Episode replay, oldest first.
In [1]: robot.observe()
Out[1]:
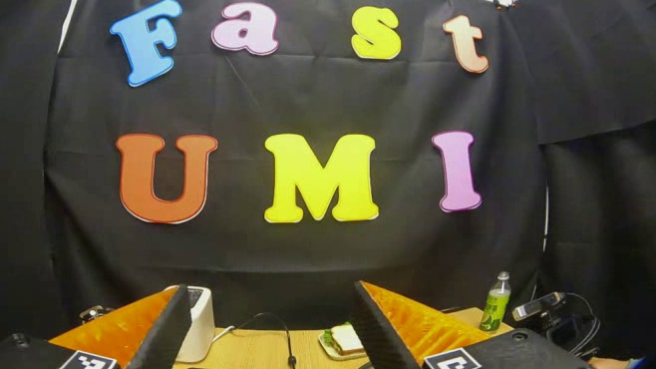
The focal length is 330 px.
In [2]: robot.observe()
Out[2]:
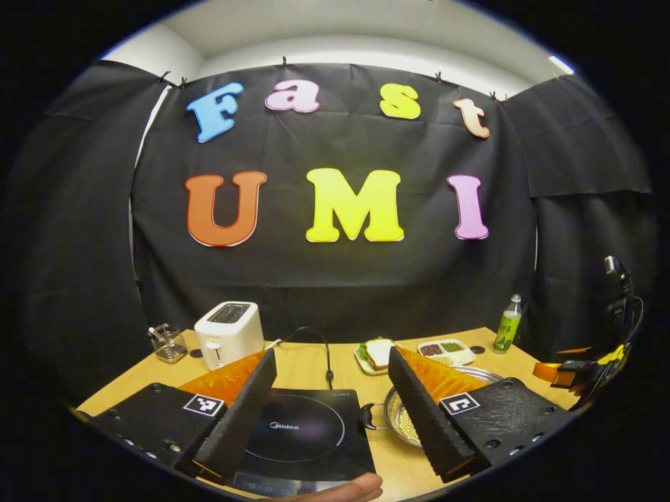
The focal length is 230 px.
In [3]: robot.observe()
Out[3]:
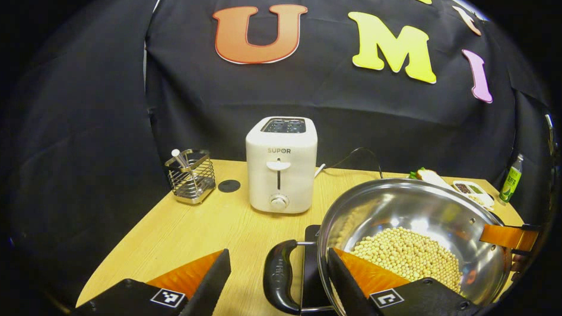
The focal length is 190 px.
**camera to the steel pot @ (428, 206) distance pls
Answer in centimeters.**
21.2

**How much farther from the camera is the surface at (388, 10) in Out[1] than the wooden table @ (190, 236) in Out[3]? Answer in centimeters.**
76.1

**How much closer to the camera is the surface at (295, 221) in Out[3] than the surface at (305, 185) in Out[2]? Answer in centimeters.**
40.2

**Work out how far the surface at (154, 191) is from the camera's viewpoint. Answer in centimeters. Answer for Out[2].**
61.9

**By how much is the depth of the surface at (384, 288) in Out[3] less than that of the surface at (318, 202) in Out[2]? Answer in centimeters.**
64.6

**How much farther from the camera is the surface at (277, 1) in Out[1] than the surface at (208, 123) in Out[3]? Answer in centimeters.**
38.3

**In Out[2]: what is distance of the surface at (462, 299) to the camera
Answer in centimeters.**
73.4

